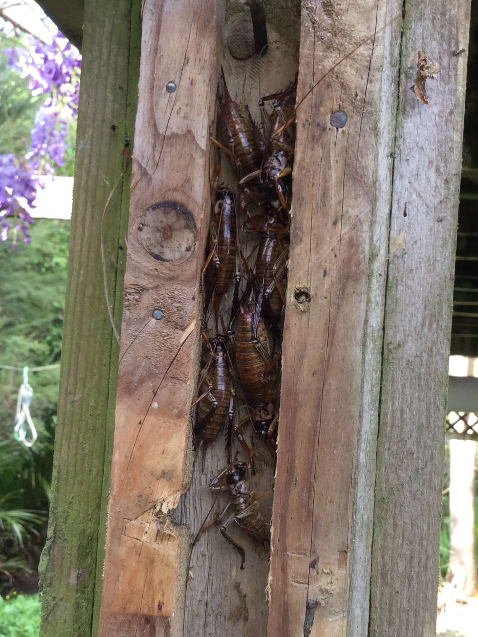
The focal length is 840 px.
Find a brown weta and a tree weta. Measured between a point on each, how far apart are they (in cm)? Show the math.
Brown weta: pixel (215, 395), depth ≈ 37.5 cm
Tree weta: pixel (257, 376), depth ≈ 37.4 cm
Gap across the image ≈ 2.1 cm
Depth gap = 37.5 - 37.4 = 0.1 cm
Distance = √(gap across the image² + depth gap²) = √(2.1² + 0.1²) = 2.1 cm
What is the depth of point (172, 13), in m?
0.353
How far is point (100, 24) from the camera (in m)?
0.404
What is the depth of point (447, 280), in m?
0.361
